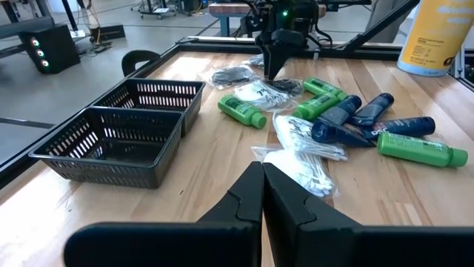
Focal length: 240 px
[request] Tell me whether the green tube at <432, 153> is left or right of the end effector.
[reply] It's right for the green tube at <432, 153>.
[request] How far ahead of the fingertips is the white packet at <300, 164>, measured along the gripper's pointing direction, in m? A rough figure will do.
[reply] Around 0.18 metres to go.
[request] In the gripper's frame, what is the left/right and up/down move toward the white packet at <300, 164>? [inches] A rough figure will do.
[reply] It's 3 inches to the right and 3 inches down in the gripper's frame.
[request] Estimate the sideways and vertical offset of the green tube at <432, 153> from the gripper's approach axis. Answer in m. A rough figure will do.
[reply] To center the green tube at <432, 153> on the tool axis, the gripper moves 0.25 metres to the right and 0.08 metres down.
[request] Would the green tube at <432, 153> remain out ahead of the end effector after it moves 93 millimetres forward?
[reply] yes
